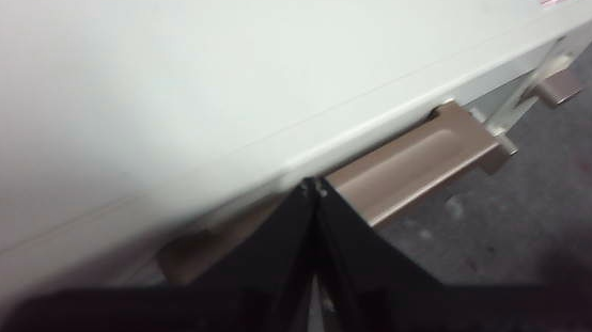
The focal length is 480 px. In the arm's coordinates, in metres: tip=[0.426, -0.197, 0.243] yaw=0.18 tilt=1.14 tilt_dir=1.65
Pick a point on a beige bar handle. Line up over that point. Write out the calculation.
Beige bar handle: pixel (389, 177)
Going straight down, the gripper lands at: (301, 251)
Error right in the picture ≈ 0.036 m
Error up in the picture ≈ 0.039 m
Picture right, in the arm's axes = (cos(yaw), sin(yaw)) = (cos(0.18), sin(0.18)) = (0.984, 0.179)
Picture up, in the arm's axes = (-sin(yaw), cos(yaw)) = (-0.179, 0.984)
Move = error right × picture right + error up × picture up = 0.036 × (0.984, 0.179) + 0.039 × (-0.179, 0.984) = (0.028, 0.045) m
Target = tip + move = (0.426, -0.197) + (0.028, 0.045) = (0.454, -0.152) m
Distance to move = √(0.028² + 0.045²) = 0.053 m
Lined up already (within 0.02 m)? 0.053 ≥ 0.02, so no
